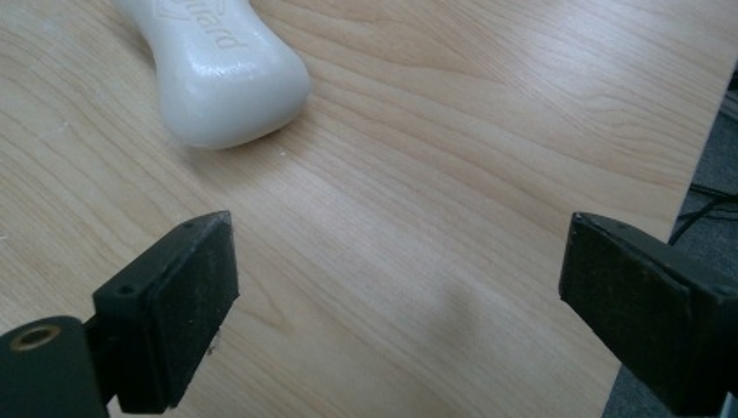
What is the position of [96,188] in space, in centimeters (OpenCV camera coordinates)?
(-9.5, -0.7, 13.1)

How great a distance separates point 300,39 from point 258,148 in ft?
0.18

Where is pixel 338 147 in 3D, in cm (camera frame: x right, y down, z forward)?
(-1.1, -2.3, 14.5)

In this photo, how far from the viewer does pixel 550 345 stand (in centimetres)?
12.6

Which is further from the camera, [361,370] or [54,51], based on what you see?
[54,51]

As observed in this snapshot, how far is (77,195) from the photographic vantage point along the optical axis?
0.13 metres

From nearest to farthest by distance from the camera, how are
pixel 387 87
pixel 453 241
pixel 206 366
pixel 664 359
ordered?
pixel 664 359 < pixel 206 366 < pixel 453 241 < pixel 387 87

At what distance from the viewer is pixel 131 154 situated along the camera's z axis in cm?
13.7

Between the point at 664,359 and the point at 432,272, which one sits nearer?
the point at 664,359

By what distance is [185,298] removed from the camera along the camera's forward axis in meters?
0.07

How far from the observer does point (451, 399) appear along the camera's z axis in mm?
118

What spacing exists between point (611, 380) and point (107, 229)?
17.6 cm

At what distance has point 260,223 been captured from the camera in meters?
0.13

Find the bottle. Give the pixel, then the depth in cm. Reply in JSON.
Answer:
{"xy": [220, 65], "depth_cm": 11.7}

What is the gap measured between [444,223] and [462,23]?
0.10 metres

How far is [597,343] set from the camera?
128 mm

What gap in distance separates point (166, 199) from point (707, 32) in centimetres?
25.7

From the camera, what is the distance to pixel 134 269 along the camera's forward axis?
0.07 meters
